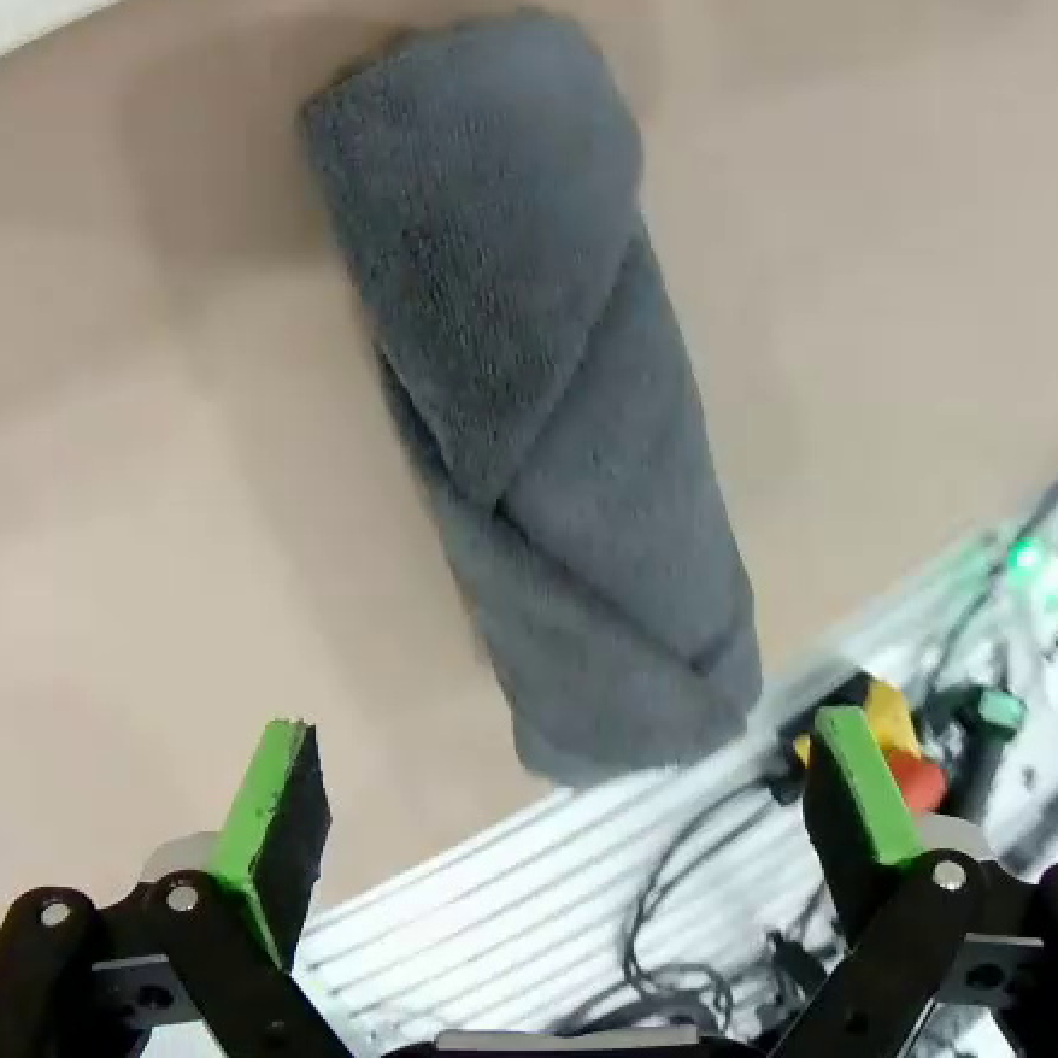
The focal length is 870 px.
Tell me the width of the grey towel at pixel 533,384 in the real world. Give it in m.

0.076 m

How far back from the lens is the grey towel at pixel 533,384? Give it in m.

0.198 m

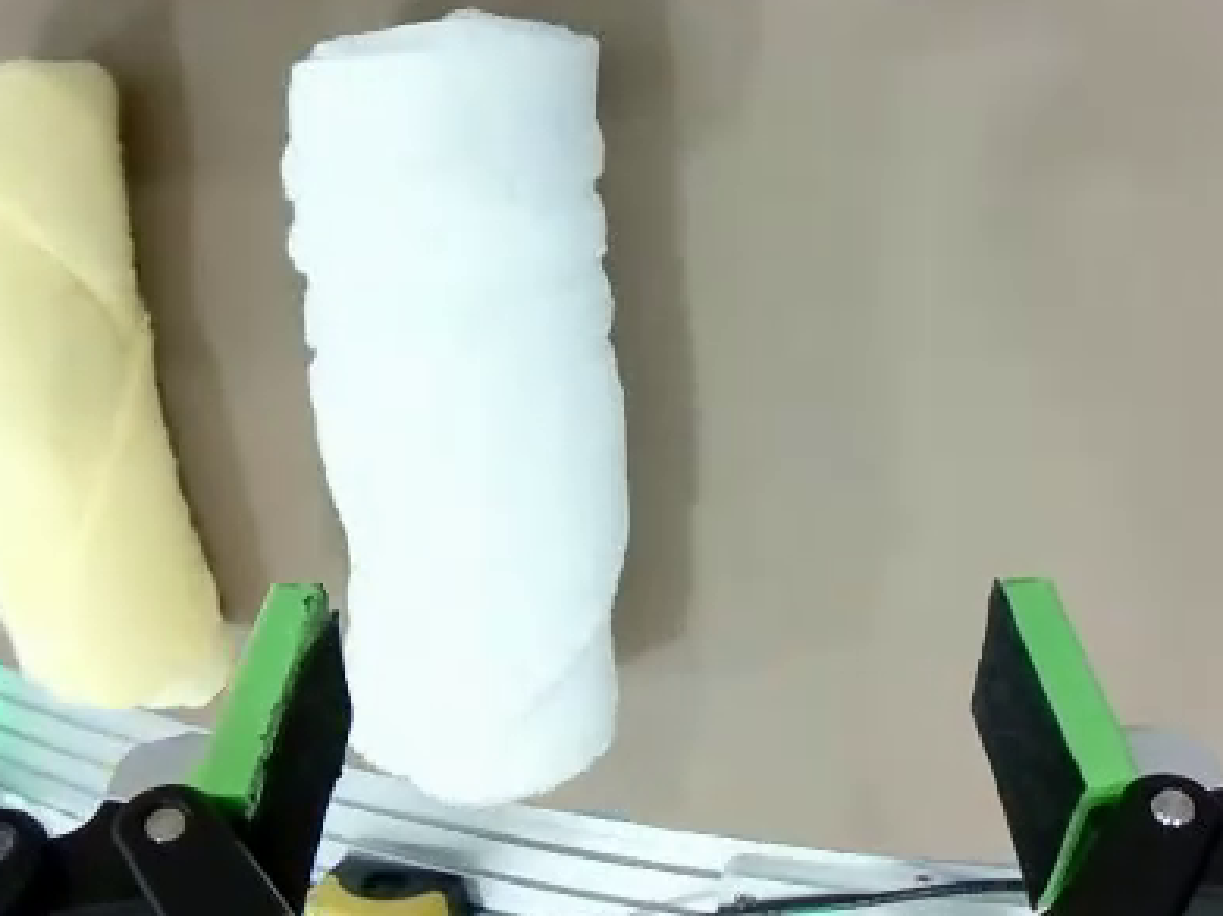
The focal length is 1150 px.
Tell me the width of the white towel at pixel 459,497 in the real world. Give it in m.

0.082 m

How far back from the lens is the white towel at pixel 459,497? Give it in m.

0.273 m

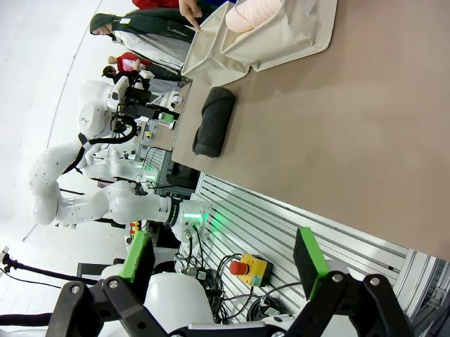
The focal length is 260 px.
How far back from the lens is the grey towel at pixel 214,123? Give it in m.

0.717 m

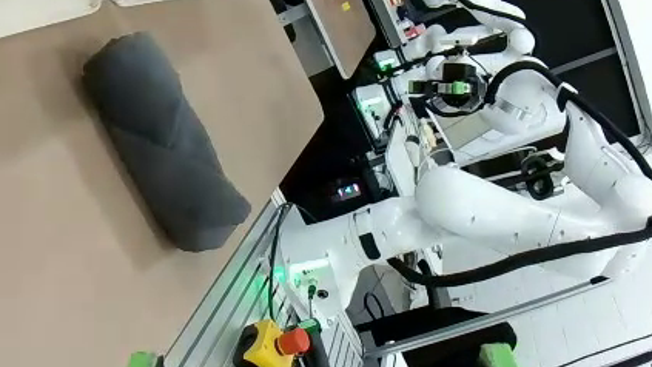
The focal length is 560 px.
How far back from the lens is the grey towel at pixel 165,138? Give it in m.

0.478 m

